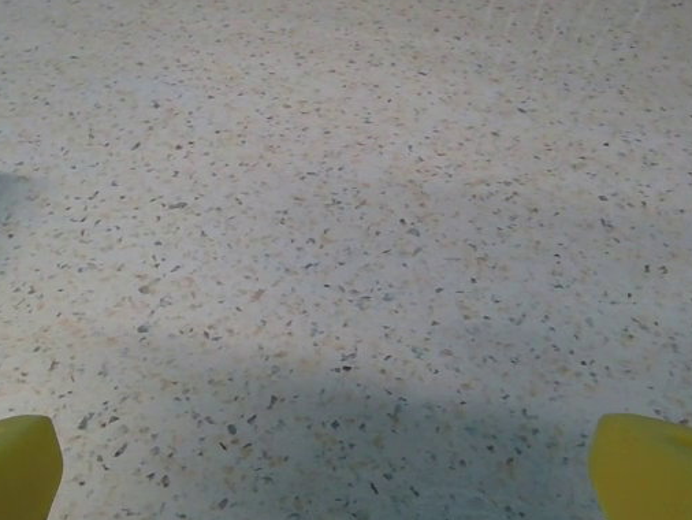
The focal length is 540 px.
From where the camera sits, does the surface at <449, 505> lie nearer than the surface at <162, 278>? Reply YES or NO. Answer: YES
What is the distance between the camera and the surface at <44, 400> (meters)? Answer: 0.172 meters
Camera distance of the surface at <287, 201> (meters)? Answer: 0.233 meters
